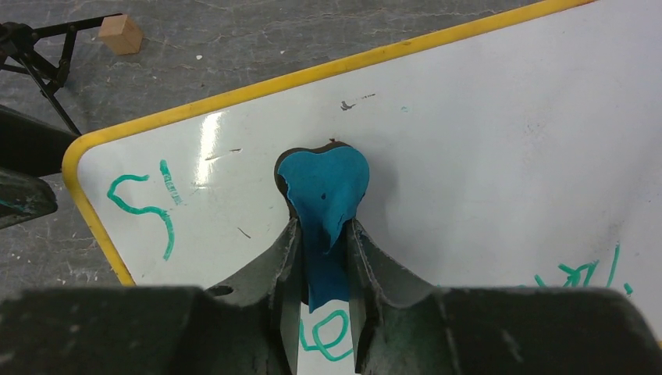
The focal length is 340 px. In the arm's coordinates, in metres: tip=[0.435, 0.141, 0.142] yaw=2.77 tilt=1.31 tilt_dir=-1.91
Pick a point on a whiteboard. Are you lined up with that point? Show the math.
Whiteboard: pixel (502, 125)
Going straight down, the gripper lands at: (325, 226)
Error right in the picture ≈ 0.090 m
Error up in the picture ≈ 0.055 m
Picture right, in the arm's axes = (cos(yaw), sin(yaw)) = (cos(2.77), sin(2.77)) = (-0.932, 0.363)
Picture up, in the arm's axes = (-sin(yaw), cos(yaw)) = (-0.363, -0.932)
Move = error right * picture right + error up * picture up = 0.090 * (-0.932, 0.363) + 0.055 * (-0.363, -0.932) = (-0.104, -0.019) m
Target = tip + move = (0.435, 0.141) + (-0.104, -0.019) = (0.331, 0.122) m
Distance to move = sqrt((-0.104)^2 + (-0.019)^2) = 0.106 m
Lined up (within 0.02 m)? 0.106 >= 0.02, so no
